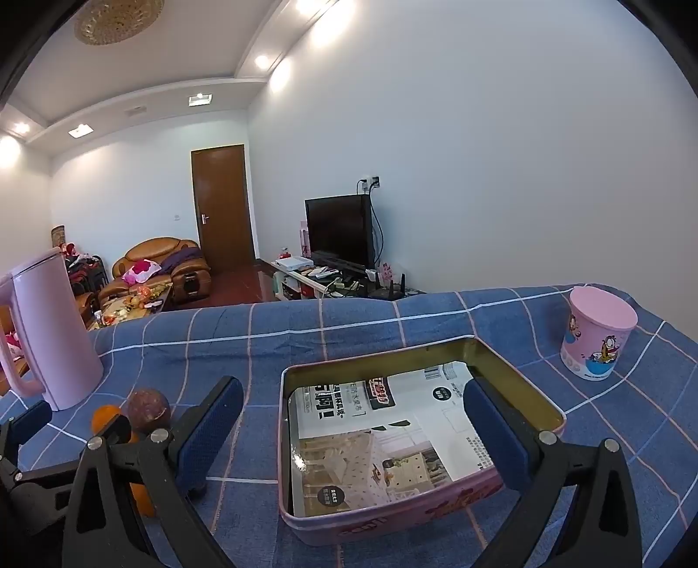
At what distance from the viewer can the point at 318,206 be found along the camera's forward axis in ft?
6.203

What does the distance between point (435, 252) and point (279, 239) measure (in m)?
2.395

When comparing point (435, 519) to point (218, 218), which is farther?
point (218, 218)

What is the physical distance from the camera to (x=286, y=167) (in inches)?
102.57

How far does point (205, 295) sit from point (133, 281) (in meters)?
1.011

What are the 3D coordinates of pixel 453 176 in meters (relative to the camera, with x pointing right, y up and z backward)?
(0.479, 0.587, -1.108)

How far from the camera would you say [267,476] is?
171 millimetres

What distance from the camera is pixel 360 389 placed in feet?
0.852

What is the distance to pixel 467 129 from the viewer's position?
948mm

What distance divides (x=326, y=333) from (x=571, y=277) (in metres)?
0.980

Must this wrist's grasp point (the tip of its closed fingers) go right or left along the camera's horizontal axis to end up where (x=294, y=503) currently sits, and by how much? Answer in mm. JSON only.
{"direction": "left", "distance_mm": 42}

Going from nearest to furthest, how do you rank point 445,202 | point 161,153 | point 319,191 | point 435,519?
point 435,519
point 445,202
point 319,191
point 161,153

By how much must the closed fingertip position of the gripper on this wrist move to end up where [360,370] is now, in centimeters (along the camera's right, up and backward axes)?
(0.8, -3.2, -13.0)

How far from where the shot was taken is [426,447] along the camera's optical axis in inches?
7.52

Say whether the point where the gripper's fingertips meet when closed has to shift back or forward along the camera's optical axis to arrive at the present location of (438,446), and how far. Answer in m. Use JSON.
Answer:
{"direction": "forward", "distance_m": 0.060}

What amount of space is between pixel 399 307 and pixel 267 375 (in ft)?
0.575

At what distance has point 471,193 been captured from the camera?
105.4 cm

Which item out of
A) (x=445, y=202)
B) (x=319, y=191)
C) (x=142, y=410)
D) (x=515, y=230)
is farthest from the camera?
(x=319, y=191)

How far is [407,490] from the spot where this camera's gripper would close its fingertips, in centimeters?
11.0

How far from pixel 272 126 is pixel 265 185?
850mm

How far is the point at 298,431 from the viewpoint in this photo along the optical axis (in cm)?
21.7

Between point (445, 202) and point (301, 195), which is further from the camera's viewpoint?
point (301, 195)

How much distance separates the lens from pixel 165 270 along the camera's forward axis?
2.777 metres

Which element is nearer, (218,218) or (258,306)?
(258,306)

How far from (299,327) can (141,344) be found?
24.8cm

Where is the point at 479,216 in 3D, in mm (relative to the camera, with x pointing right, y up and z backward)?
(567, 374, -1057)

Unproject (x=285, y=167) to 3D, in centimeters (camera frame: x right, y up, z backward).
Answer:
(-74.4, 148.3, -264.9)
